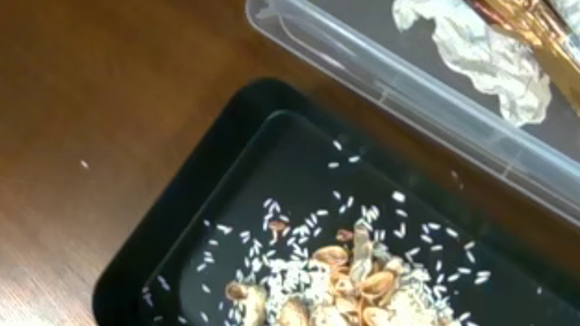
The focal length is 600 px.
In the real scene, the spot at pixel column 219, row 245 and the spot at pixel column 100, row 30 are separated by 20.0 cm, point to point.
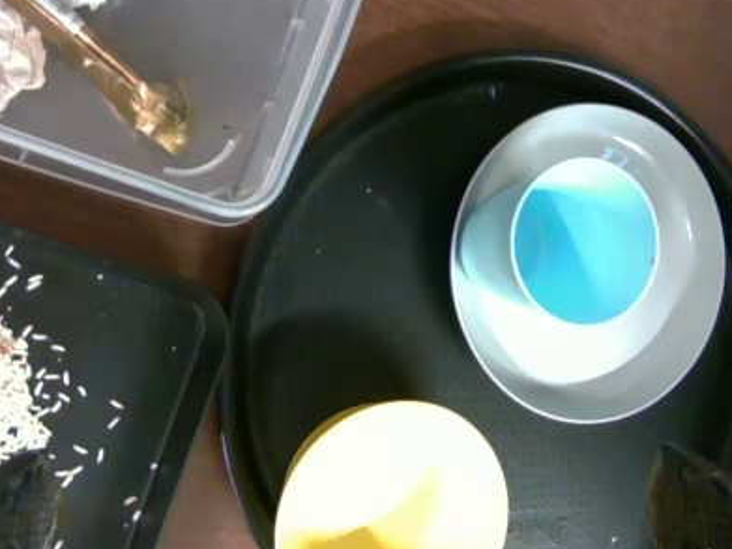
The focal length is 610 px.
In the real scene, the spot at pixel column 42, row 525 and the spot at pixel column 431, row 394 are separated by 27.9 cm, point to point.
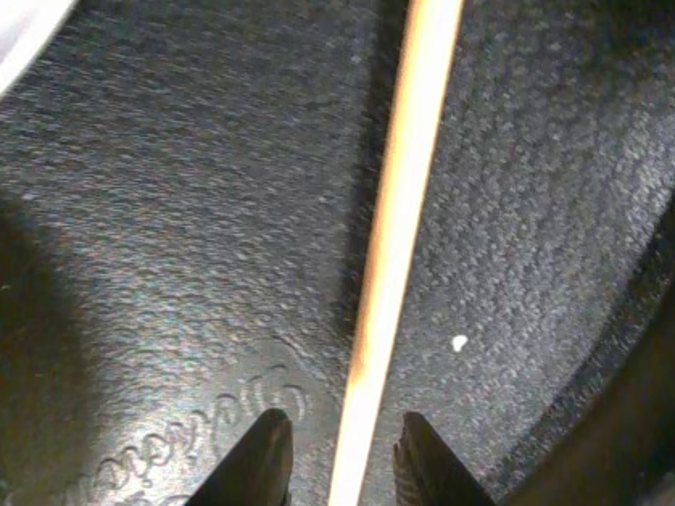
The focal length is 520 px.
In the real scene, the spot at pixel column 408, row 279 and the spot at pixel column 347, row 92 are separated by 3.8 cm, point to point.
